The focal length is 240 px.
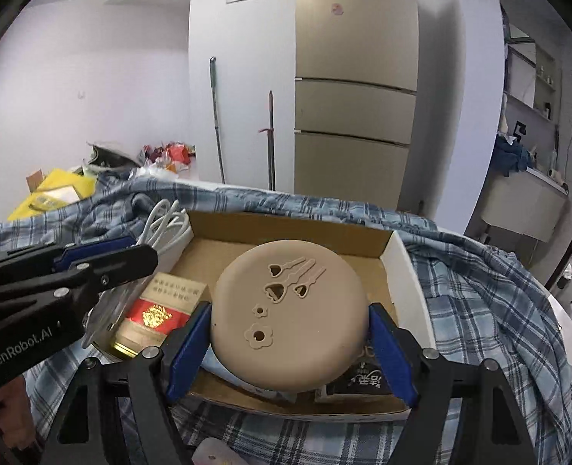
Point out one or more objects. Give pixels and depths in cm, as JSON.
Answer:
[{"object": "open cardboard box", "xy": [407, 289], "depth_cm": 18.0}, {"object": "red-and-gold packet", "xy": [156, 312], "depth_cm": 15.8}]

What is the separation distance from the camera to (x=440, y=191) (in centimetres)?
103.2

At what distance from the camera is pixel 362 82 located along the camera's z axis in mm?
794

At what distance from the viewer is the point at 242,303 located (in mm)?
106

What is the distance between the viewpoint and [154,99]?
2303 millimetres

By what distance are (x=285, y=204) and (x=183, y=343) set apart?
0.904 ft

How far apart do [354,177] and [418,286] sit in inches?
37.18

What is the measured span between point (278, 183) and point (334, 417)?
165.9cm

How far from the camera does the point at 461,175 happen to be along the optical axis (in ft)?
2.999

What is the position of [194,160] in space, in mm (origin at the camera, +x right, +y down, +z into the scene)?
(-1235, -983, 2921)

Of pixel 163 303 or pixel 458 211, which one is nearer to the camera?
pixel 163 303

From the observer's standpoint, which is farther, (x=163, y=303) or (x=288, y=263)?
(x=163, y=303)

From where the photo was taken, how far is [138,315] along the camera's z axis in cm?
15.2

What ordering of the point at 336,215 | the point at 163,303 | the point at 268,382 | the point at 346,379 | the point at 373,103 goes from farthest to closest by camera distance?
the point at 373,103 → the point at 336,215 → the point at 163,303 → the point at 346,379 → the point at 268,382

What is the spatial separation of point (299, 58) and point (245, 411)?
3.593 ft

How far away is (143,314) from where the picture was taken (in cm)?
15.4

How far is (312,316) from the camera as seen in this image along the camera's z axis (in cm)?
10.1

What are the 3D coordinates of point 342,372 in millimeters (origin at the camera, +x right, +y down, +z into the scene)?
(25, 62, 89)
